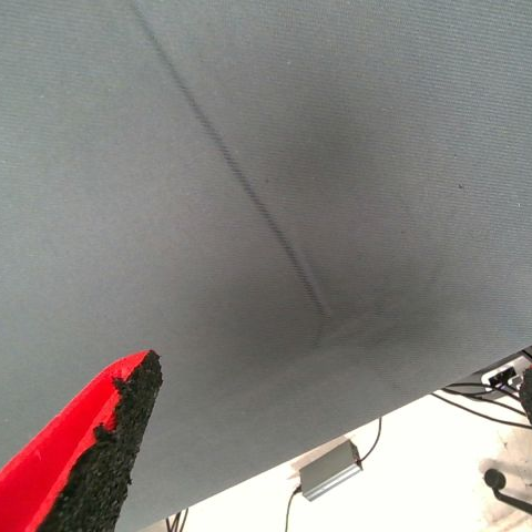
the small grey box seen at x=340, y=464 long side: 0.21 m
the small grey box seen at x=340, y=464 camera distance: 1.35 m
